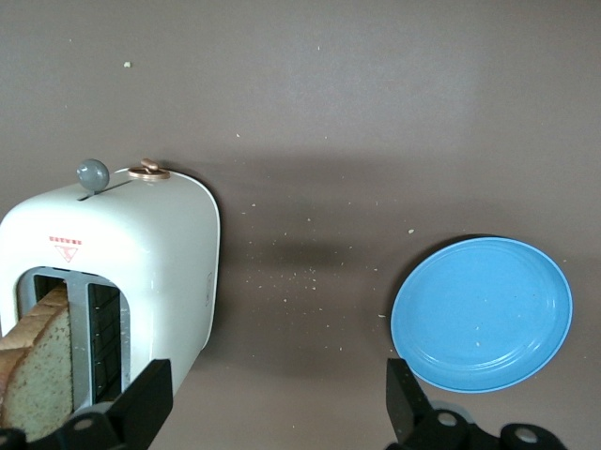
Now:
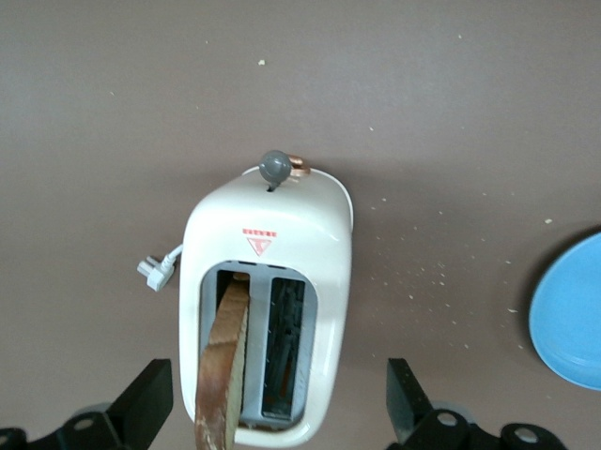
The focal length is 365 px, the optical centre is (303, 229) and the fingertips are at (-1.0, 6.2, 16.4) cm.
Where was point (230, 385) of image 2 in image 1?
[16, 389]
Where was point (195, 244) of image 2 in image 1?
[5, 248]
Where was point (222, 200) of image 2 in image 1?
[34, 206]
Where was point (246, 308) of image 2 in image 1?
[64, 313]
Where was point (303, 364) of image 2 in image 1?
[126, 367]
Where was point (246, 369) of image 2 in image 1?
[74, 371]
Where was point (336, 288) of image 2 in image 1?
[148, 298]
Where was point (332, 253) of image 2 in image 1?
[141, 264]
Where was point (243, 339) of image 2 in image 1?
[62, 343]
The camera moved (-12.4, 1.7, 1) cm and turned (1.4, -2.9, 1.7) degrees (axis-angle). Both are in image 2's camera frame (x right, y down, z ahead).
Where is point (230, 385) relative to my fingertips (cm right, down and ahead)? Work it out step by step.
Same point in image 1: (16, 389)
Lens distortion: small
With the camera's turn undone = (16, 389) rotated by (-1.4, 2.9, -1.7) degrees = (47, 402)
Parallax in x = 47 - 230 = -183 px
Pixels from centre = 47 - 303 = -256 px
Depth = (focal length * move right - pixels from centre * move ahead) / parallax = (365 * (-12.4) - (-256) * 1) / (-183) = (-4526 - (-256)) / (-183) = -4270 / (-183) = 23.3 cm
Right of the camera = (x - centre x) * depth / focal length = (230 - 303) * 23.3 / 365 = -4.7 cm
Down from the camera = (y - centre y) * depth / focal length = (385 - 229) * 23.3 / 365 = 10.0 cm
From the fingertips = (right, down, depth) - fingertips = (-4.7, 10.0, 23.3) - (-1.0, 6.2, 16.4) = (-3.7, 3.8, 6.9) cm
Is that point where the fingertips would close? no
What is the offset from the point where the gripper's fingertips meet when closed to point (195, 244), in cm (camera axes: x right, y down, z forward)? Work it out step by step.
Same point in image 1: (5, 248)
Lens distortion: small
With the camera's turn undone = (5, 248) rotated by (-1.4, 2.9, -1.7) degrees = (35, 264)
Parallax in x = 35 - 195 = -160 px
Pixels from centre = 35 - 303 = -268 px
Depth = (focal length * move right - pixels from centre * move ahead) / parallax = (365 * (-12.4) - (-268) * 1) / (-160) = (-4526 - (-268)) / (-160) = -4258 / (-160) = 26.6 cm
Right of the camera = (x - centre x) * depth / focal length = (195 - 303) * 26.6 / 365 = -7.9 cm
Down from the camera = (y - centre y) * depth / focal length = (244 - 229) * 26.6 / 365 = 1.1 cm
From the fingertips = (right, down, depth) - fingertips = (-7.9, 1.1, 26.6) - (-1.0, 6.2, 16.4) = (-6.9, -5.1, 10.2) cm
Is that point where the fingertips would close? no
